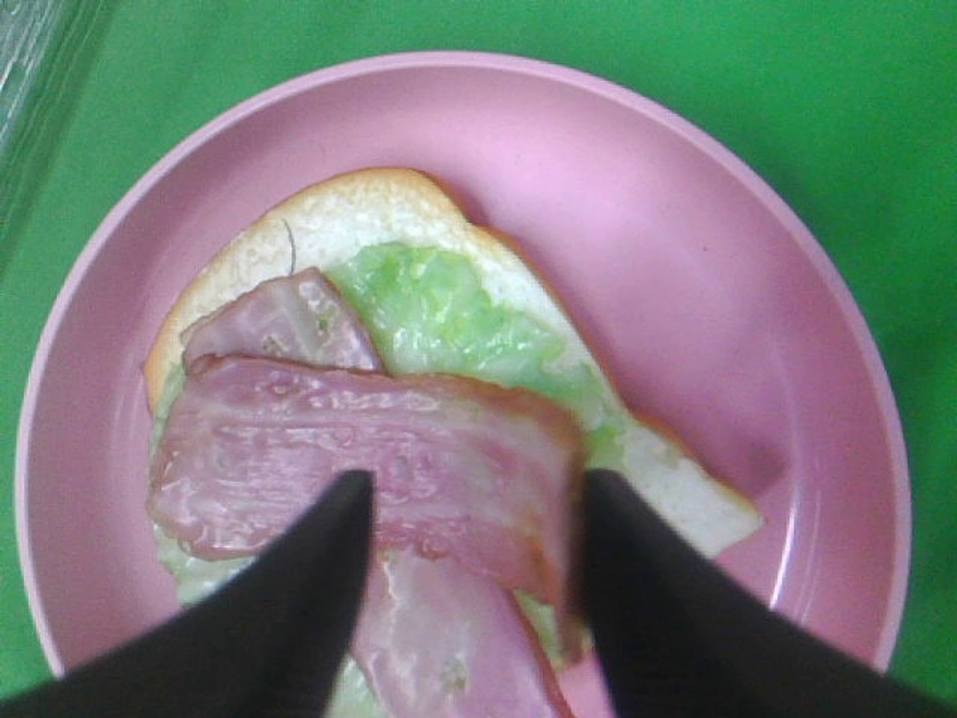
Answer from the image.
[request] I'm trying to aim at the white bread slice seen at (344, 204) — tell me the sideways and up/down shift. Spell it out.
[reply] left by three centimetres, up by four centimetres
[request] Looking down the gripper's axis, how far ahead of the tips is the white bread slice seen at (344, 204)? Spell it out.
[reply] eight centimetres
